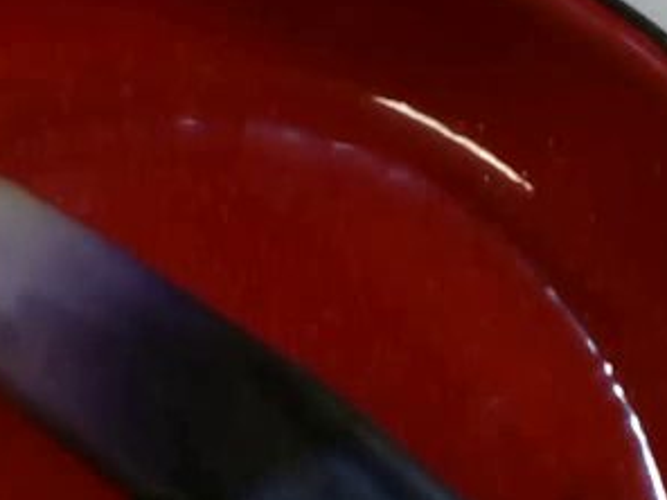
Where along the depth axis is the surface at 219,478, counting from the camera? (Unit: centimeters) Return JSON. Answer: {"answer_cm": 21.2}
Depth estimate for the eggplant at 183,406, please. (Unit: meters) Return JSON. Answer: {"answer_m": 0.214}
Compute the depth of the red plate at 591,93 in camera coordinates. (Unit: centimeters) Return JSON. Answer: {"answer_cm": 24.0}
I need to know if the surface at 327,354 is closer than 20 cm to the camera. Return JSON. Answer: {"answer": false}
